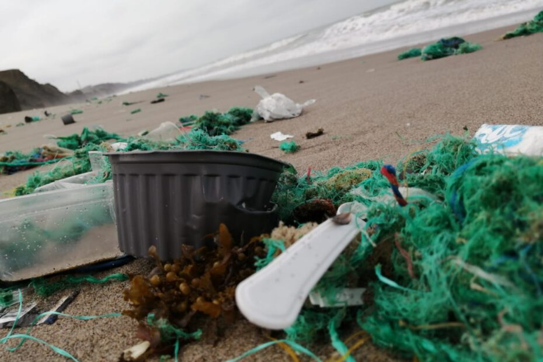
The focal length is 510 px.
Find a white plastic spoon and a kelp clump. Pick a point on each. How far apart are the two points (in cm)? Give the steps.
White plastic spoon: pixel (293, 275), depth ≈ 23.5 cm
Kelp clump: pixel (190, 289), depth ≈ 29.3 cm
Offset across the image ≈ 6.0 cm
Depth offset = 29.3 - 23.5 = 5.8 cm
Straight-line distance = sqrt(offset across the image^2 + depth offset^2) = sqrt(6.0^2 + 5.8^2) = 8.3 cm
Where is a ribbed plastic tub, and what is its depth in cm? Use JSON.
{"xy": [191, 198], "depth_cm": 30.4}
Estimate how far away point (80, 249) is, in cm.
37.4
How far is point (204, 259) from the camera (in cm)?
30.9
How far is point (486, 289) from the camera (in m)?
0.219
